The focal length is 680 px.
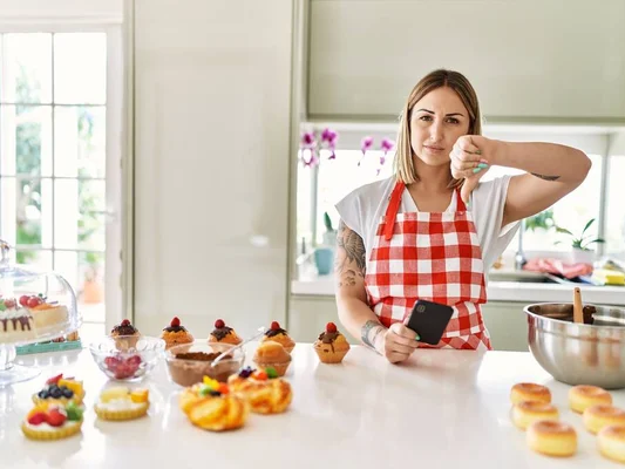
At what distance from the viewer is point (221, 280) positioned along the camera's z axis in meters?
2.62

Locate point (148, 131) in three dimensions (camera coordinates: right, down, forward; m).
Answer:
(-0.63, -0.39, 2.61)

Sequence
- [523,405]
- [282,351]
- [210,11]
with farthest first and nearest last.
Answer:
[210,11]
[282,351]
[523,405]

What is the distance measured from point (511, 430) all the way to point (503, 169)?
235 centimetres

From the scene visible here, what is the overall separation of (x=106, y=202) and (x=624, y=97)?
2.09 m

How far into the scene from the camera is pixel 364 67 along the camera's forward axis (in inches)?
104

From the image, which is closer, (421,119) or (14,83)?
(421,119)

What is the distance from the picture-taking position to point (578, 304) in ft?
4.27

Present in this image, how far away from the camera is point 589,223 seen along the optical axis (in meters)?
3.00

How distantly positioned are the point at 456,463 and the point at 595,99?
2.09 meters

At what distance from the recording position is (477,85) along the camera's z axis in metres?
2.62

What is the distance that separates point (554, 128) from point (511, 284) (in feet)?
2.27

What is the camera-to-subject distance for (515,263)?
121 inches

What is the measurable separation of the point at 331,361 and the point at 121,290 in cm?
156

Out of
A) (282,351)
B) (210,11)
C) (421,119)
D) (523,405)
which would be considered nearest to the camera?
(523,405)

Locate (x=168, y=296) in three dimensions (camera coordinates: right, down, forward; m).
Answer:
(-0.56, 0.24, 2.65)

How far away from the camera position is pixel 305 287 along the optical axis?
257 centimetres

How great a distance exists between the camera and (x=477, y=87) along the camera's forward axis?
262cm

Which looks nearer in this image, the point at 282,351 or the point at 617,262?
the point at 282,351

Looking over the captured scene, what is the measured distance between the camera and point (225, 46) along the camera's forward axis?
2.57 meters

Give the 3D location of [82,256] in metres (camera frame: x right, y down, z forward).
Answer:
(-1.00, 0.09, 2.97)

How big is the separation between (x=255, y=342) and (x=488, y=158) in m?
0.67
